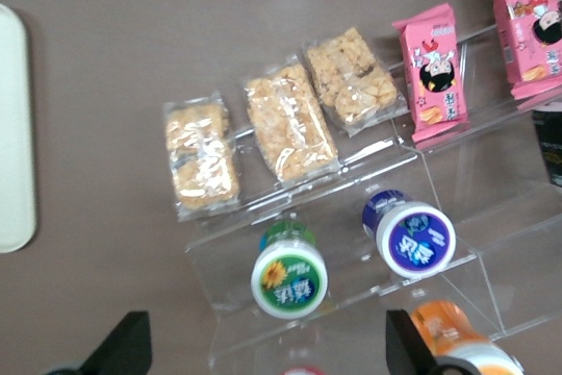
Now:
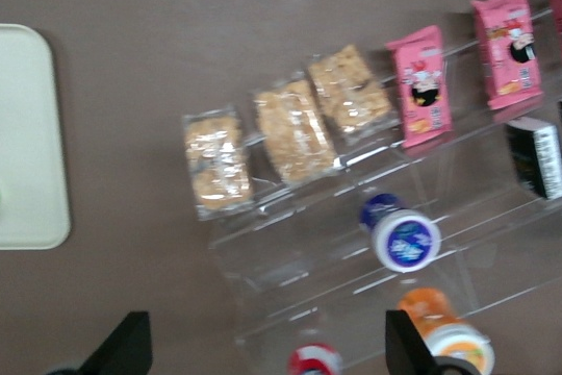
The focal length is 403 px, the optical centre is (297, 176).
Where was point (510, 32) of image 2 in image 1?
[534, 10]
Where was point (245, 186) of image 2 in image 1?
[230, 182]
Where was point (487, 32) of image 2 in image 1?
[508, 10]
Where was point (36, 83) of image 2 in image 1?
[9, 66]
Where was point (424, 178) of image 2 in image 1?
[437, 183]
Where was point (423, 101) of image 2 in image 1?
[434, 86]
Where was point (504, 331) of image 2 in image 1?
[534, 368]
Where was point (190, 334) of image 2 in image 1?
[167, 359]
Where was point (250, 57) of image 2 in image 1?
[242, 42]
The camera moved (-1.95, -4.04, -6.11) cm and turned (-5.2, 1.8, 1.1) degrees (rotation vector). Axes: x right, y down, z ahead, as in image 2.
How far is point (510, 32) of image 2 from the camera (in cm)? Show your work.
In image 1: (534, 10)
Lens distortion: small
Without the rotation = (534, 10) rotated by (5.2, -1.8, -1.1) degrees = (523, -36)
Parallax in y = -36 - 32 = -68 px
Pixels from centre = -36 - 176 = -212 px
Depth = (focal length × move down - pixels from centre × move ahead) / parallax = (403 × (-4.04) - (-212) × (-6.11)) / (-68) = (-1628.12 - 1295.32) / (-68) = -2923.44 / (-68) = 43.0 cm
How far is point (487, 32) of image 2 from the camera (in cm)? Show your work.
In image 1: (508, 10)
Lens distortion: small
Without the rotation = (508, 10) rotated by (5.2, -1.8, -1.1) degrees = (497, -36)
Parallax in y = -36 - 32 = -68 px
Pixels from centre = -36 - 176 = -212 px
Depth = (focal length × move down - pixels from centre × move ahead) / parallax = (403 × (-4.04) - (-212) × (-6.11)) / (-68) = (-1628.12 - 1295.32) / (-68) = -2923.44 / (-68) = 43.0 cm
